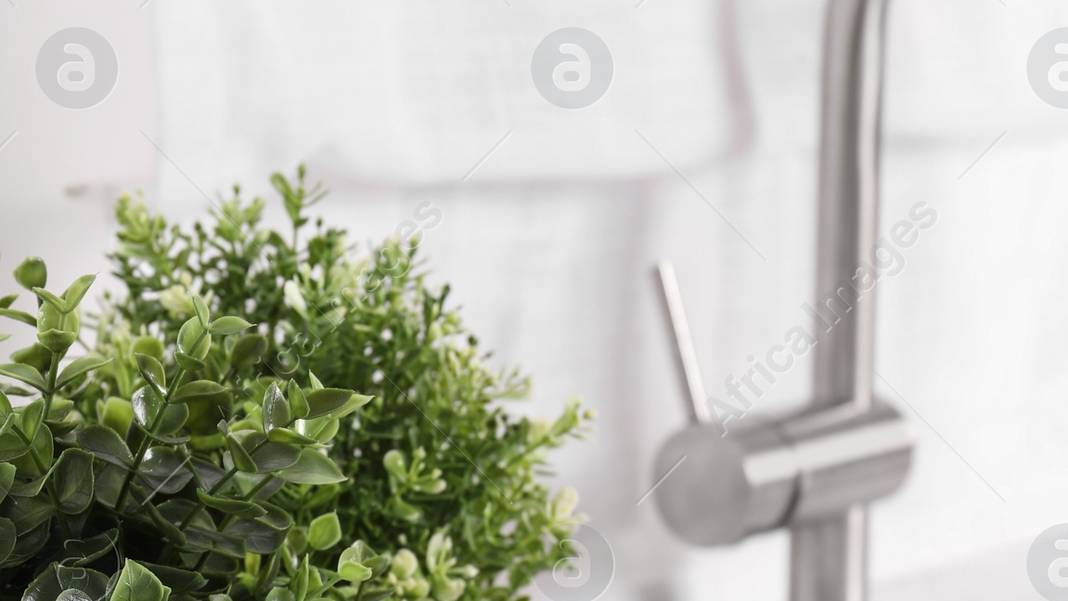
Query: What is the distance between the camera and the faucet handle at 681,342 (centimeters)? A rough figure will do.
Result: about 138 cm
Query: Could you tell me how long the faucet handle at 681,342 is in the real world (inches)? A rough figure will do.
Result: about 3 in
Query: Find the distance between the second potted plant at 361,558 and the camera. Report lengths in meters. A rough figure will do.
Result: about 1.00 m
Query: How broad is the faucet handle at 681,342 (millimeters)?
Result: about 8 mm
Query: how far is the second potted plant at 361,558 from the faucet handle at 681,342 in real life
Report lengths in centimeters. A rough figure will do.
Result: about 42 cm
